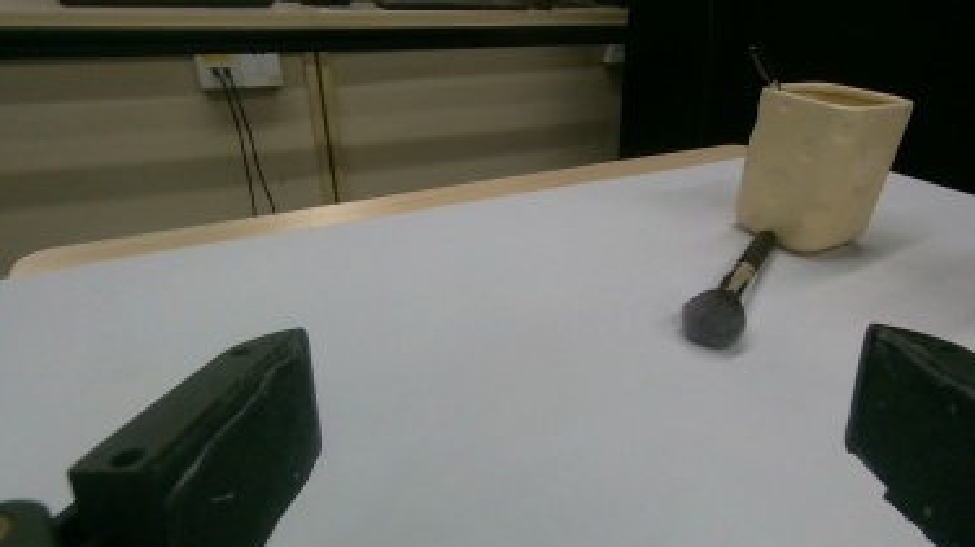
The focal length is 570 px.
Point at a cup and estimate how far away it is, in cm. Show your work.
Pixel: (831, 125)
Opposite edges: (747, 150), (883, 183)
Size in the image = √((883 − 747)² + (183 − 150)²) = 140 px
Actual size ≈ 9.8 cm
Depth = focal length × actual size ÷ size in the image = 570 × 9.8 ÷ 140 = 39.9 cm
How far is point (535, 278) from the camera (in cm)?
37.3
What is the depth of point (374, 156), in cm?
154.1
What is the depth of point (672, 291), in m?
0.367
